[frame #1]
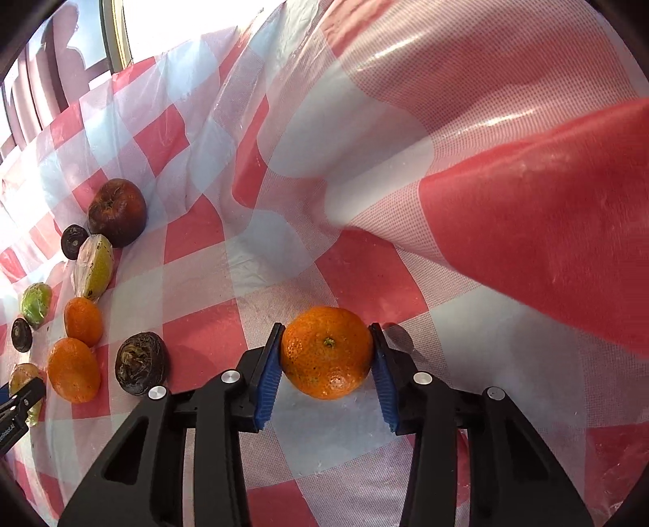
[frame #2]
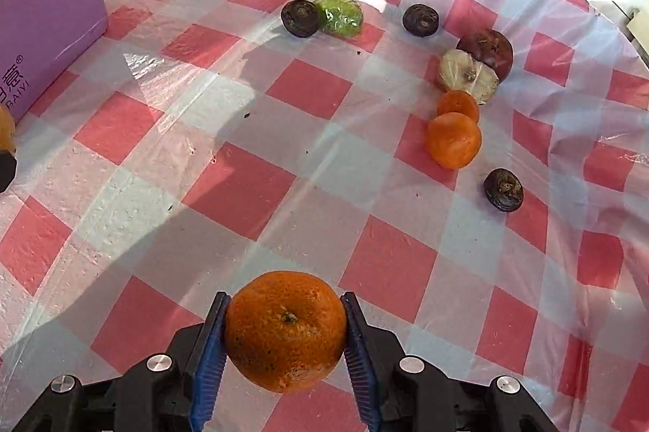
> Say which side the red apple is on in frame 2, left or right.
right
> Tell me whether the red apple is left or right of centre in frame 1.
left
